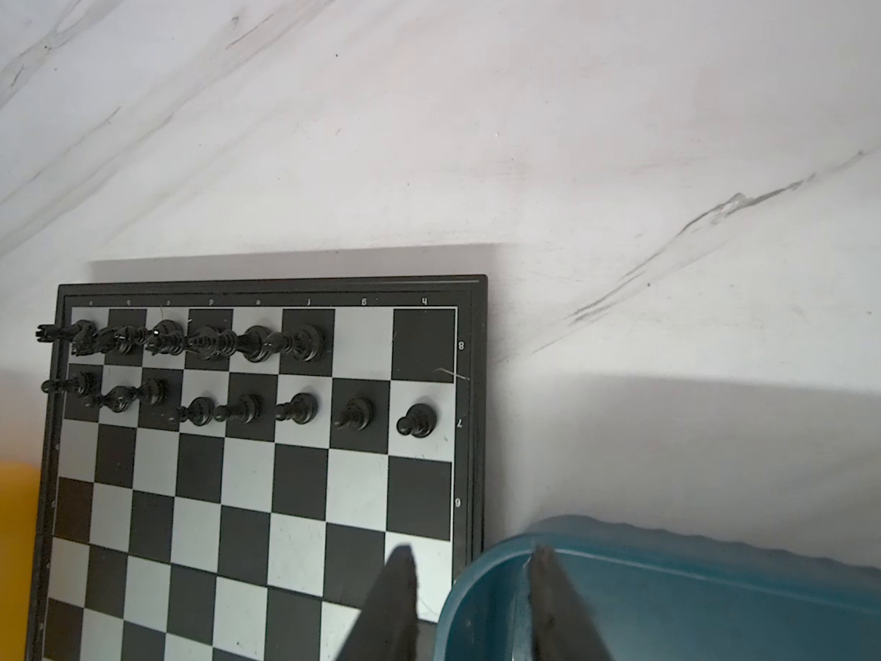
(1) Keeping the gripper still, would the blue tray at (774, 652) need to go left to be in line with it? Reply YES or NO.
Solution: YES
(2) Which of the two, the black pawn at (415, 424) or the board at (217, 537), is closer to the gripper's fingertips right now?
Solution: black pawn
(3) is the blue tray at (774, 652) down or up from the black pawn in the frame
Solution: down
